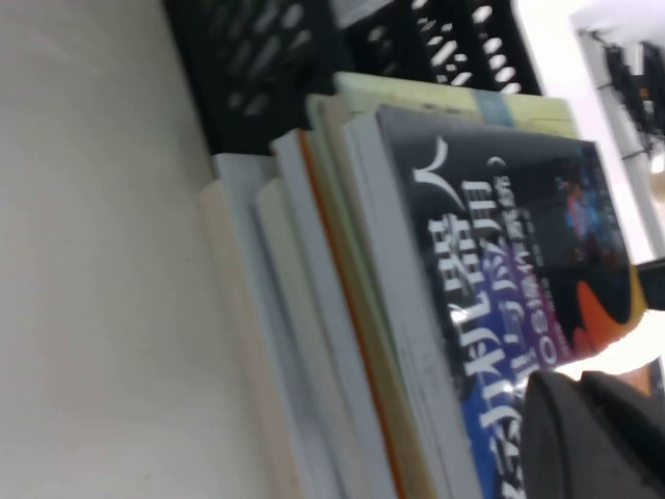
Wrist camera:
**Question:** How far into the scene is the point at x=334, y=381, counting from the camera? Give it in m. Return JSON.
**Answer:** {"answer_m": 0.275}

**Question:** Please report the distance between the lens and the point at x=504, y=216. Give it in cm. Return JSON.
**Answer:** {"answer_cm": 30.0}

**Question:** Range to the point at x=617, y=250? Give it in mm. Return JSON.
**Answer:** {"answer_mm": 400}

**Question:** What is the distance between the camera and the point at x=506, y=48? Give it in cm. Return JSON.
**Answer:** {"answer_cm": 44.2}

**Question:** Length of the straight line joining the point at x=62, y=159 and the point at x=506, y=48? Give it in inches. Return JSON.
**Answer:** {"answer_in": 12.1}

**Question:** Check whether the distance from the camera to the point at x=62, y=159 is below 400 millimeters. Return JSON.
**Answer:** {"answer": true}

